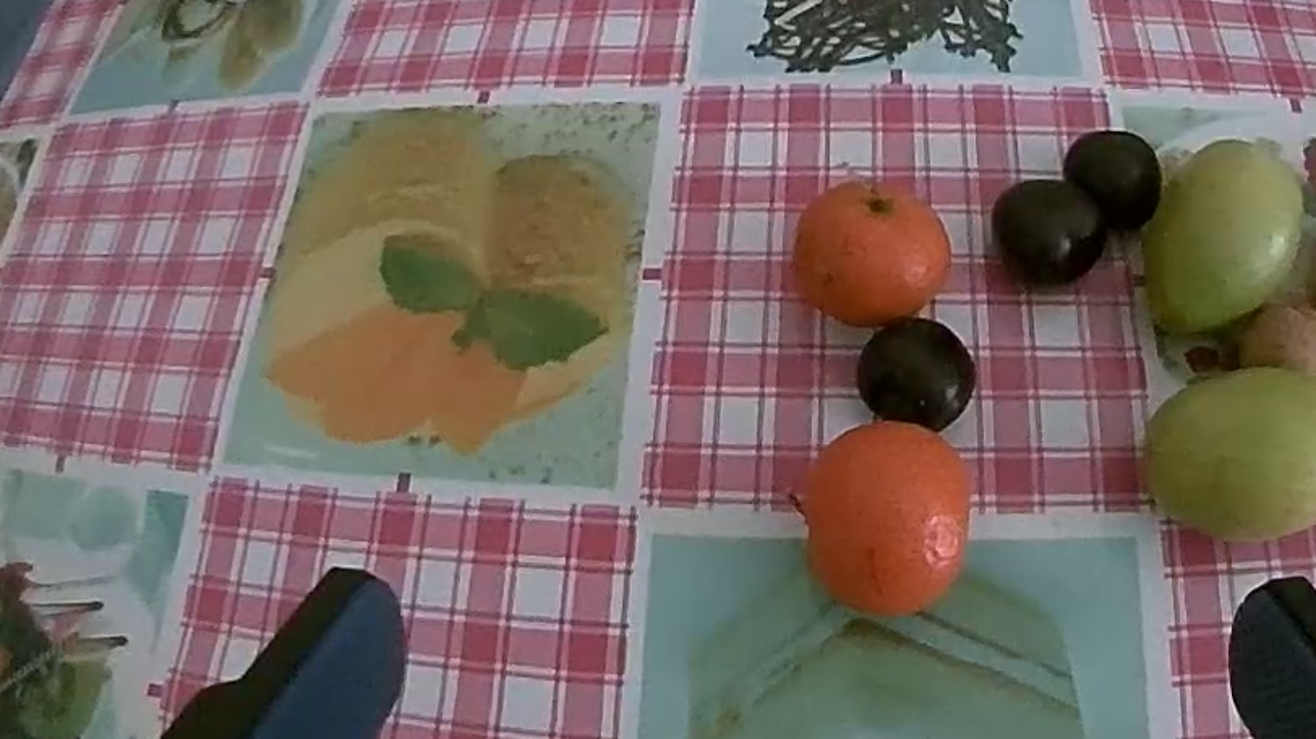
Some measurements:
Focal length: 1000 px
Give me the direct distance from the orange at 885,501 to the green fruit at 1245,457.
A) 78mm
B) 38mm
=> A
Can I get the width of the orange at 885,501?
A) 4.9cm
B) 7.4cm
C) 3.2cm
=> C
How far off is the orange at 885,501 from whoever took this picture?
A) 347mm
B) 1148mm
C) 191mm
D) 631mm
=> C
